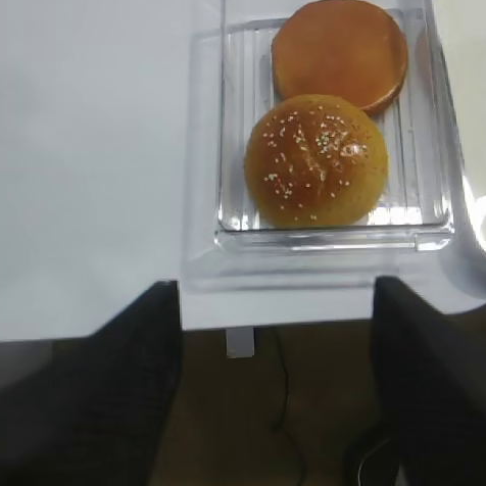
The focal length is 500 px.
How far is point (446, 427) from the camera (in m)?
0.074
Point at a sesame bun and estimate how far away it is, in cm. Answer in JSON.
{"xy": [317, 161], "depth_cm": 30.2}
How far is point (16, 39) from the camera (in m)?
0.413
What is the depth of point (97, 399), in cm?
6.9
